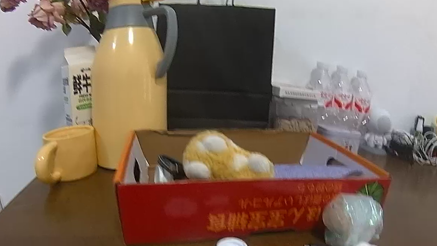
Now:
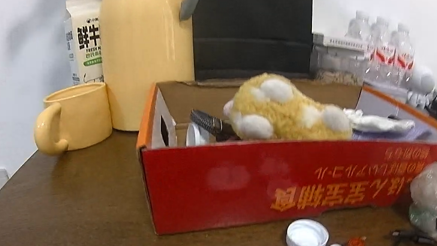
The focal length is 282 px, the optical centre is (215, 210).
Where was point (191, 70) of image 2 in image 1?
[164, 119]
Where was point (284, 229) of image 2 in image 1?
[216, 243]
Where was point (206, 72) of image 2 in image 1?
[177, 120]
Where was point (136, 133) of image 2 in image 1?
[114, 171]
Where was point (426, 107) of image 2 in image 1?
[384, 146]
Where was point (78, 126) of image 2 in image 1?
[70, 162]
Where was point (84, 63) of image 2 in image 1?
[77, 107]
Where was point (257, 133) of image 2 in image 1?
[199, 174]
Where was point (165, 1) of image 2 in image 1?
[145, 62]
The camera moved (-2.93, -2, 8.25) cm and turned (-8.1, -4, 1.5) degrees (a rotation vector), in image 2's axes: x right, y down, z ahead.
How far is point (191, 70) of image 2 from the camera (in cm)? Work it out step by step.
Same point in image 1: (164, 119)
Lens distortion: too large to triangulate
Depth by eye ≈ 37.7 cm
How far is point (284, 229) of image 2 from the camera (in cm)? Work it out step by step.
Same point in image 1: (216, 243)
Lens distortion: small
With the camera's turn undone = (216, 243) rotated by (8.1, 4, -1.5) degrees = (236, 203)
Disparity in x = 236 - 284 = -48 px
Pixels from centre = 236 - 215 = 21 px
Depth = (focal length × move right - pixels from centre × move ahead) / disparity = (282 × (-2.93) - 21 × 8.25) / (-48) = (-826.26 - 173.25) / (-48) = -999.51 / (-48) = 20.8 cm
